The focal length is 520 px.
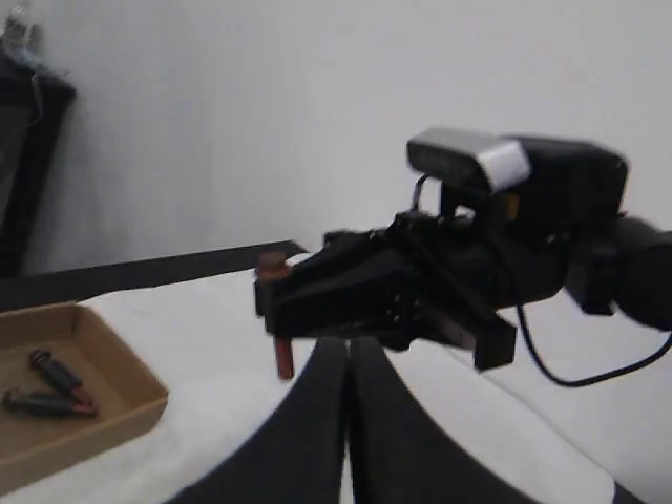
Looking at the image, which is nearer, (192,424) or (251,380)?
(192,424)

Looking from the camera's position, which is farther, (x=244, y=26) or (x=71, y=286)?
(x=244, y=26)

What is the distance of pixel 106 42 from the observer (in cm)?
126.4

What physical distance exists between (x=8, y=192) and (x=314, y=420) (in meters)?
1.637

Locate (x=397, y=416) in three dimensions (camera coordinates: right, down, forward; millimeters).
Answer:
(10, 29, 82)

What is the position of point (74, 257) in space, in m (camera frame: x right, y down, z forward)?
(-0.745, 0.080, 1.483)

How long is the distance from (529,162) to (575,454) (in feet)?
2.082

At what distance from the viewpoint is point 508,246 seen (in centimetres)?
30.2

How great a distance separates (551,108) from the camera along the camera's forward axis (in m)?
0.700

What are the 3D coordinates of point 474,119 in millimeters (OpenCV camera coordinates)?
(201, -162, 764)

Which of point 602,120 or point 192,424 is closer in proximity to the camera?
point 192,424

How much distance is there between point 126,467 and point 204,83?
2.748 feet

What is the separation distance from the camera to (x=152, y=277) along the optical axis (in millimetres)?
699

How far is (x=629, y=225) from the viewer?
334mm

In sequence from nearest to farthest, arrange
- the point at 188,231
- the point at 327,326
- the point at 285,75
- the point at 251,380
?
the point at 327,326 < the point at 251,380 < the point at 285,75 < the point at 188,231

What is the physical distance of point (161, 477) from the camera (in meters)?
0.438

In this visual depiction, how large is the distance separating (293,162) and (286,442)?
3.044 ft

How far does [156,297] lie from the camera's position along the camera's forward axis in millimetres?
662

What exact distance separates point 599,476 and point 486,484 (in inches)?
31.83

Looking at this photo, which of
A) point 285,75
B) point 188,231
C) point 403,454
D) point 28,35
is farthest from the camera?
point 28,35

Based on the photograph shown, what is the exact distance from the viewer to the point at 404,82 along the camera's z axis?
2.703ft

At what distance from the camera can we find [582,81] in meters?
0.673

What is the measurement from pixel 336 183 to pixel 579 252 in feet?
2.109
